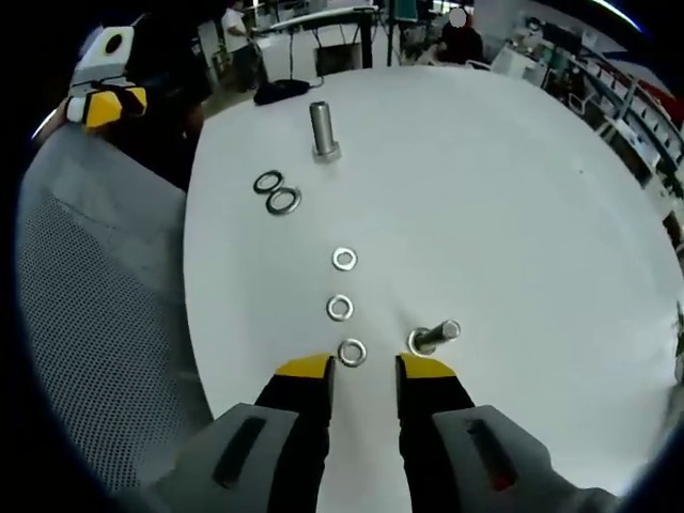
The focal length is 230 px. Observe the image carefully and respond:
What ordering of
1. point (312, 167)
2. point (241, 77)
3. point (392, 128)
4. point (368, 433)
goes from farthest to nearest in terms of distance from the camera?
point (241, 77), point (392, 128), point (312, 167), point (368, 433)

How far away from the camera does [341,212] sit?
7.80 inches

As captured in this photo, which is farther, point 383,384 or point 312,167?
point 312,167

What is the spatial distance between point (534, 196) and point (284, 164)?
12.00 inches

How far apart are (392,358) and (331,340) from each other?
4.4 cm

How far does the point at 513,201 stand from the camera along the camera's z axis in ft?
0.653

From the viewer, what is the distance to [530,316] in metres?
0.142

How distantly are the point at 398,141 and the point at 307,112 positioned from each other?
0.165 metres

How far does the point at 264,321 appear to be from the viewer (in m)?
0.156

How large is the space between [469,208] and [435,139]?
0.118 metres

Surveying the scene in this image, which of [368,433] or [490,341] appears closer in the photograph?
[368,433]

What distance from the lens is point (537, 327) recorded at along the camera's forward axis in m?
0.137

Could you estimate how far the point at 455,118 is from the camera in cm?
28.3

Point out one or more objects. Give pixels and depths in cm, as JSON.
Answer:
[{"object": "table", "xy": [513, 192], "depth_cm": 20.5}, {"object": "upright stud", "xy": [322, 131], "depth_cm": 20.1}]

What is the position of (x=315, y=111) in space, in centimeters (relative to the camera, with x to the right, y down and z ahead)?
(-3.7, -13.6, 18.0)

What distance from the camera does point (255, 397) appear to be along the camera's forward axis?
128 millimetres

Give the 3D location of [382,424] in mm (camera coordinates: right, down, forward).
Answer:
(18, 112, 118)

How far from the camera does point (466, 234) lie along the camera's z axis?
0.596 feet
